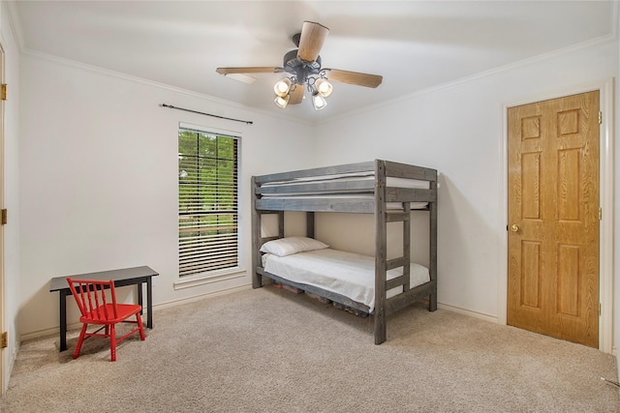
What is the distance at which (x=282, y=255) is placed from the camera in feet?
12.1

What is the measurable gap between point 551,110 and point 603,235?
1101 millimetres

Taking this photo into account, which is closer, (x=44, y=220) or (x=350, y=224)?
(x=44, y=220)

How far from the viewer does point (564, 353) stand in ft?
7.56

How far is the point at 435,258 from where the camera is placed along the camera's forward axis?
10.6ft

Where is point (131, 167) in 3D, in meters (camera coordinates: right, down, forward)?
(-1.84, -0.40, 3.07)

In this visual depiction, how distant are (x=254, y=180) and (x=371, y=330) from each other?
236cm

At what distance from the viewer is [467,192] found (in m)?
3.07

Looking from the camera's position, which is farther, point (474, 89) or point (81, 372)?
point (474, 89)

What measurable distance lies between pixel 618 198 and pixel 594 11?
4.15 feet

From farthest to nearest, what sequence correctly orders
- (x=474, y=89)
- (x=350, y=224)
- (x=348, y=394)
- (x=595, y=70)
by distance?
(x=350, y=224) → (x=474, y=89) → (x=595, y=70) → (x=348, y=394)

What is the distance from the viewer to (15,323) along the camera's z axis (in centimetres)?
235

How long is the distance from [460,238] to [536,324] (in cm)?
97

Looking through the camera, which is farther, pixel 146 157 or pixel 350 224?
pixel 350 224

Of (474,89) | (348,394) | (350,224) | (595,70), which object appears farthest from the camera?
(350,224)

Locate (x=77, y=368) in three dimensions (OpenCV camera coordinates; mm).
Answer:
(-1662, 1161, 2127)

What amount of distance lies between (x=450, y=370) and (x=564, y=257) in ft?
4.70

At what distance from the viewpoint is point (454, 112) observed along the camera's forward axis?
3152mm

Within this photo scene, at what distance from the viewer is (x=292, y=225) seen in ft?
14.7

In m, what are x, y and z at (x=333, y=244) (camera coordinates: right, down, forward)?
(0.35, 0.56, 4.38)

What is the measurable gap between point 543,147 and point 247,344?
3067mm

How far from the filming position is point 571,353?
7.55 feet

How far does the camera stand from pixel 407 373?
2.07 meters
